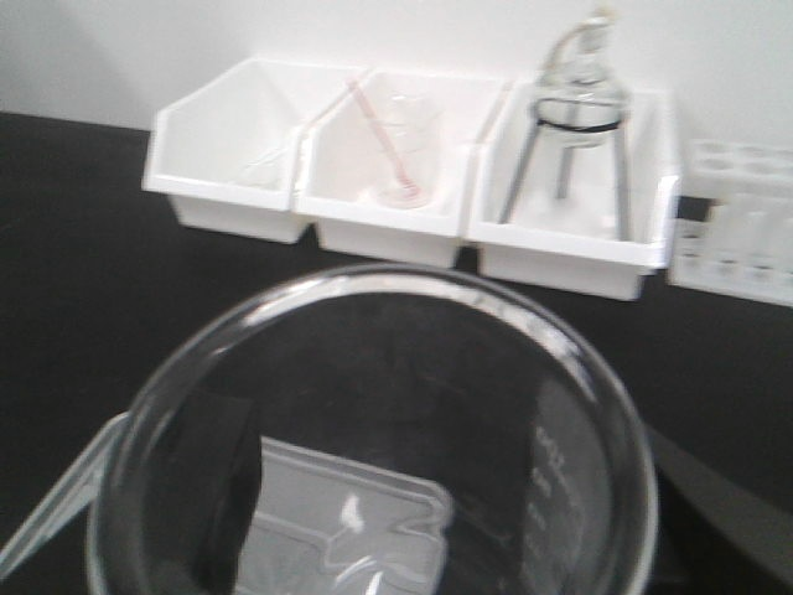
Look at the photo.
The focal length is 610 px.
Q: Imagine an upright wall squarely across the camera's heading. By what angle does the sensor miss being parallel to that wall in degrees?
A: 39 degrees
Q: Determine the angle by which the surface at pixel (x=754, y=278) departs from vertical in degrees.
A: 74 degrees
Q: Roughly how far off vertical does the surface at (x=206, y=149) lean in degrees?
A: 14 degrees
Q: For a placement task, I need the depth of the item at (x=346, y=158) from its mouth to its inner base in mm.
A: 109 mm
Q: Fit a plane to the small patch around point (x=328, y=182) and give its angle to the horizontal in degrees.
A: 86 degrees
